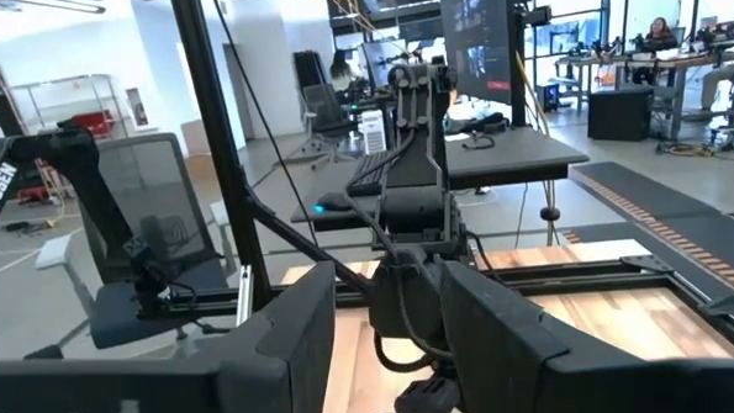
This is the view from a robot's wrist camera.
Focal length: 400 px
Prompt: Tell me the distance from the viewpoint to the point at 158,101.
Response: about 509.9 centimeters

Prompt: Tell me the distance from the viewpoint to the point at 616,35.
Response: about 523.3 centimeters

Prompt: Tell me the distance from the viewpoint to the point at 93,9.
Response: about 462.4 centimeters

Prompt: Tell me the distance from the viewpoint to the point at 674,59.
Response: about 447.3 centimeters

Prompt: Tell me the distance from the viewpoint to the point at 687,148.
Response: about 429.9 centimeters

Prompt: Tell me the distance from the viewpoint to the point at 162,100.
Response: about 511.5 centimeters

